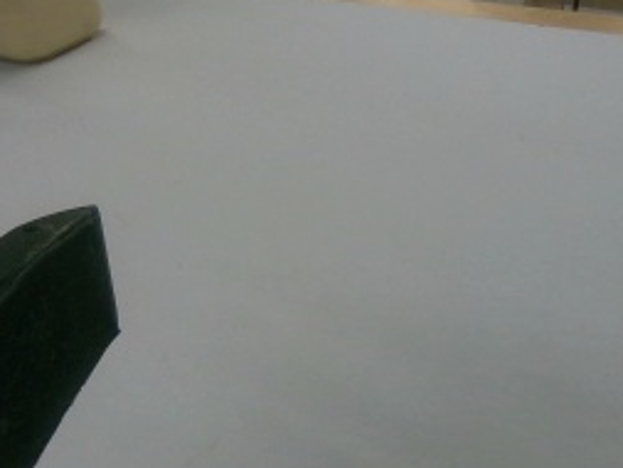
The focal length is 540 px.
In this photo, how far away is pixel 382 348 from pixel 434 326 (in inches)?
0.79

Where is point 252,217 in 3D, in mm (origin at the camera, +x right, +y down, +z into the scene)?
(-25, -7, 235)

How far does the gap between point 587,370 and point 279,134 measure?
0.189 metres

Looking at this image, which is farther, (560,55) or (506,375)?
(560,55)

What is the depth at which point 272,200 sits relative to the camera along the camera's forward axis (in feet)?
0.801

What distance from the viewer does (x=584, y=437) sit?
145 mm

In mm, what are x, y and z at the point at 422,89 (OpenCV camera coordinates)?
(66, -85, 315)

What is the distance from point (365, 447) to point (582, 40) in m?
0.324

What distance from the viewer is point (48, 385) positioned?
2.87 inches

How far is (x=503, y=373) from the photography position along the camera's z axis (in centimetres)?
16.3

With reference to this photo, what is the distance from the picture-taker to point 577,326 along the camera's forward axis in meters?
0.174

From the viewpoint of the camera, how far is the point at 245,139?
287 millimetres

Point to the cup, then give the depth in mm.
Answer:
(11,1), 357 mm

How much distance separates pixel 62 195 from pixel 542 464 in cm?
23.1

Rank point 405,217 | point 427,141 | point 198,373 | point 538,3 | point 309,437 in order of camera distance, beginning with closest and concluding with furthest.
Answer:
1. point 309,437
2. point 198,373
3. point 405,217
4. point 427,141
5. point 538,3

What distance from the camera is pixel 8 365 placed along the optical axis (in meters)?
0.065

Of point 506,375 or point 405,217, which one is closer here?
point 506,375

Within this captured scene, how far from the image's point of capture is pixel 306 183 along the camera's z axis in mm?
252
